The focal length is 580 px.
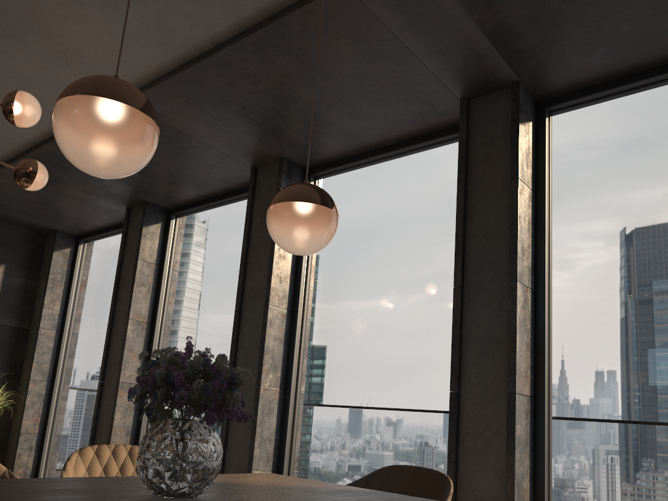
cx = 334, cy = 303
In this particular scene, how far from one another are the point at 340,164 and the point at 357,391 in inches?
69.5

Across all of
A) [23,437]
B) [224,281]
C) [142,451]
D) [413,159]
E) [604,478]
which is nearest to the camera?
[142,451]

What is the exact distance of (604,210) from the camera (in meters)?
3.18

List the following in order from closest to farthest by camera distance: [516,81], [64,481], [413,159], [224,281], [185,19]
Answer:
[64,481] → [185,19] → [516,81] → [413,159] → [224,281]

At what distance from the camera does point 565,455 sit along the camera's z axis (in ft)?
10.00

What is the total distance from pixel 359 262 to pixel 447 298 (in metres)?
0.80

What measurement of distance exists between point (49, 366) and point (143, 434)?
2073mm

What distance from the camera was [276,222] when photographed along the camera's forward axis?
71.8 inches

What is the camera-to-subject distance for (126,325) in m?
5.53

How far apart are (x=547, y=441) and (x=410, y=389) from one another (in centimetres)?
92

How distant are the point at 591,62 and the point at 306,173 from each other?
6.90 feet

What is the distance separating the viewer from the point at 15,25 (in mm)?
3286

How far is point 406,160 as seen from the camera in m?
4.14

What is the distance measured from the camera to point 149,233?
575cm

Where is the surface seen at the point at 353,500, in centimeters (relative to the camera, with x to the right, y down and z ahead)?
(6, 57, 166)

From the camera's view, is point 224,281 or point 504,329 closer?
point 504,329

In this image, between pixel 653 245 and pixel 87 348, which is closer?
pixel 653 245

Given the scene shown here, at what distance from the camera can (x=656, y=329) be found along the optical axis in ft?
9.50

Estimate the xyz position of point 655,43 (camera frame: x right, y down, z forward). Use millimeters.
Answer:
(1646, -1332, 2952)

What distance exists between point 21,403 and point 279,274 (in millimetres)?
4169

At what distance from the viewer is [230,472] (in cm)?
424

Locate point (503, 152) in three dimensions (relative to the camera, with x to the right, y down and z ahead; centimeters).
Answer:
(99, -87, 335)

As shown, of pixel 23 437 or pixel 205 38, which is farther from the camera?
pixel 23 437
